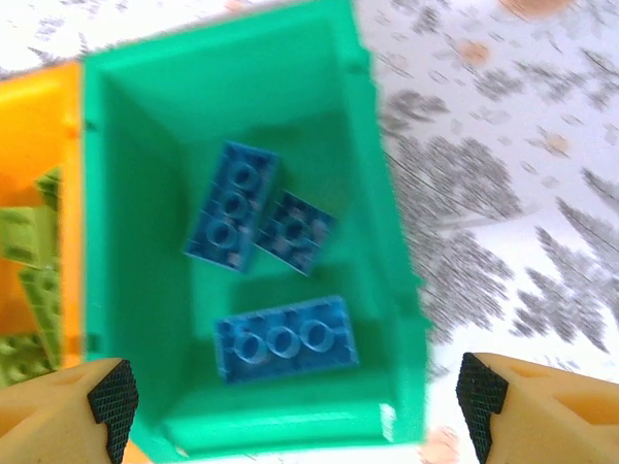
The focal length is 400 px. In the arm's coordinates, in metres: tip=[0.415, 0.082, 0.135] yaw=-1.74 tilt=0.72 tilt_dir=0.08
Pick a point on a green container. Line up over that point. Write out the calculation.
Green container: at (275, 81)
Where the gripper would land: (339, 350)
Offset right in the image ≈ -0.023 m
Offset up in the image ≈ 0.127 m
Image right, in the arm's axes = (cos(yaw), sin(yaw)) = (cos(-1.74), sin(-1.74)) = (-0.168, -0.986)
Image up, in the arm's axes = (-sin(yaw), cos(yaw)) = (0.986, -0.168)
Move = offset right * image right + offset up * image up = -0.023 * (-0.168, -0.986) + 0.127 * (0.986, -0.168) = (0.129, 0.001) m
Target = tip + move = (0.415, 0.082) + (0.129, 0.001) = (0.544, 0.083) m
Distance to move = sqrt(0.129^2 + 0.001^2) = 0.129 m
Lined up to begin with (within 0.02 m)? 0.129 >= 0.02, so no
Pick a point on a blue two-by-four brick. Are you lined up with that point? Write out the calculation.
Blue two-by-four brick: at (301, 337)
Where the gripper would land: (339, 350)
Offset right in the image ≈ -0.017 m
Offset up in the image ≈ 0.005 m
Image right, in the arm's axes = (cos(yaw), sin(yaw)) = (cos(-1.74), sin(-1.74)) = (-0.168, -0.986)
Image up, in the arm's axes = (-sin(yaw), cos(yaw)) = (0.986, -0.168)
Move = offset right * image right + offset up * image up = -0.017 * (-0.168, -0.986) + 0.005 * (0.986, -0.168) = (0.008, 0.016) m
Target = tip + move = (0.415, 0.082) + (0.008, 0.016) = (0.423, 0.098) m
Distance to move = sqrt(0.008^2 + 0.016^2) = 0.018 m
Lined up (within 0.02 m)? 0.018 < 0.02, so yes
